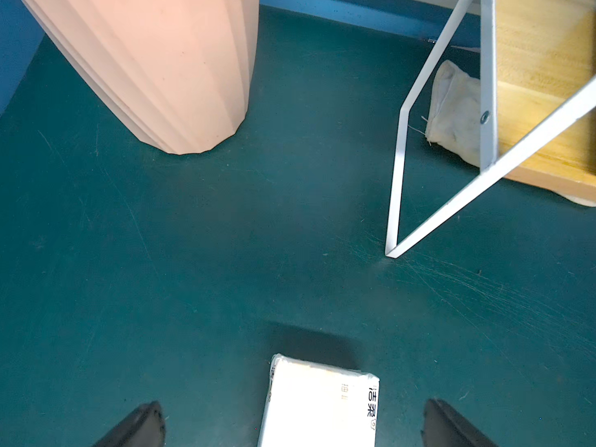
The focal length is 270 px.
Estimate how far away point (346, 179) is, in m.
0.323
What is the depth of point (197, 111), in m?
0.244
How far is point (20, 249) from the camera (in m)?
0.269
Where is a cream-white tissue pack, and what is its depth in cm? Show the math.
Location: (316, 439)
Edge pixels: (264, 414), (374, 433)
Size in pixels = sqrt((374 - 264)**2 + (433 - 414)**2) = 112 px
Real size ~ 8.7 cm
Distance = focal length * real size / size in pixels = 270 * 8.7 / 112 = 21.0 cm
